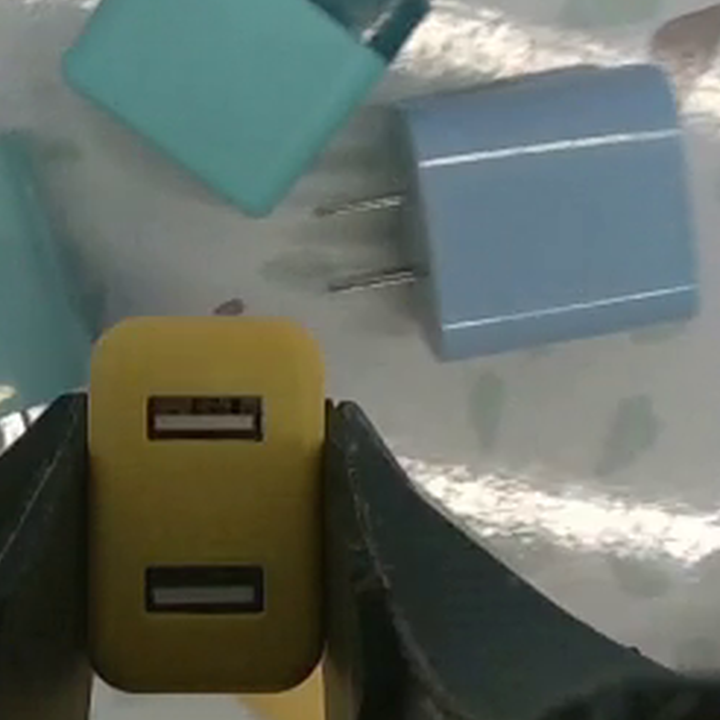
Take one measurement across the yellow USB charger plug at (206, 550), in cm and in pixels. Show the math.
Actual size ≈ 3.7 cm
Endpoints: (206, 320), (206, 689)
Size in the image = 689 - 320 = 369 px
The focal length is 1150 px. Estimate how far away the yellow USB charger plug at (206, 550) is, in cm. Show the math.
Distance from the camera = focal length * actual size / size in the image = 1150 * 3.7 / 369 = 11.5 cm
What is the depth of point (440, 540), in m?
0.096
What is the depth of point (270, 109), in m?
0.171
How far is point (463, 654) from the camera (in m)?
0.072
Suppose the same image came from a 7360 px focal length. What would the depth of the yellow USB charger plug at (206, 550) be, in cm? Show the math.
Distance from the camera = focal length * actual size / size in the image = 7360 * 3.7 / 369 = 73.8 cm
